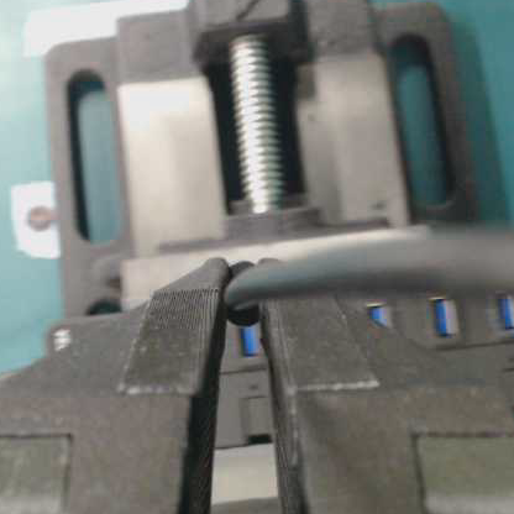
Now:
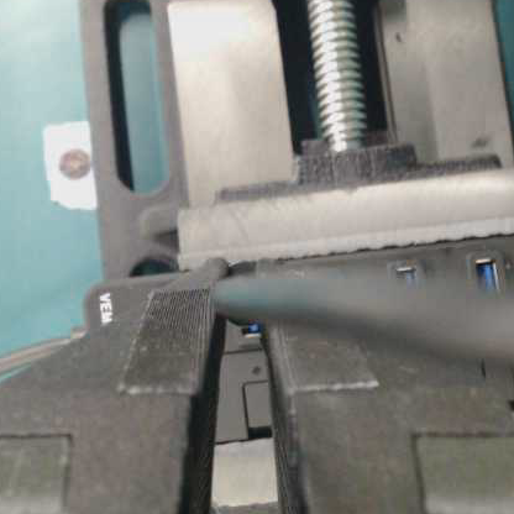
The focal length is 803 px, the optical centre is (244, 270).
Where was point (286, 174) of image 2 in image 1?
[215, 231]
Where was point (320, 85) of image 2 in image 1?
[243, 157]
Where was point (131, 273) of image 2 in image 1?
[87, 313]
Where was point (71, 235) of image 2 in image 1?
[34, 279]
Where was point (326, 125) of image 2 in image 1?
[248, 191]
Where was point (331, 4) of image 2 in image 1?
[255, 91]
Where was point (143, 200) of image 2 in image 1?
[98, 251]
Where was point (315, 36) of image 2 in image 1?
[239, 116]
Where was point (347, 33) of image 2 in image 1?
[268, 115]
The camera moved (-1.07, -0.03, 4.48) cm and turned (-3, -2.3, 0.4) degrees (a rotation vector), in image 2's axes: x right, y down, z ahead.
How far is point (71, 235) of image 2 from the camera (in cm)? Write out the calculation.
Match in image 1: (34, 279)
Lens distortion: small
Corrected for the turn = (34, 279) rotated by (3, 2.3, -0.4) degrees = (68, 238)
Disparity in x = 68 - 71 = -3 px, too small to triangulate
Estimated depth ≈ 27.2 cm
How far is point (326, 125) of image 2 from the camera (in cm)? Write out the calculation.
Match in image 1: (248, 191)
Lens distortion: small
Corrected for the turn = (248, 191) rotated by (3, 2.3, -0.4) degrees = (280, 148)
Disparity in x = 280 - 326 = -46 px
Pixels from centre = 280 - 244 = 36 px
Depth = (focal length * move right - pixels from centre * move ahead) / disparity = (803 * (-1.07) - 36 * 4.48) / (-46) = (-859.21 - 161.28) / (-46) = -1020.49 / (-46) = 22.2 cm
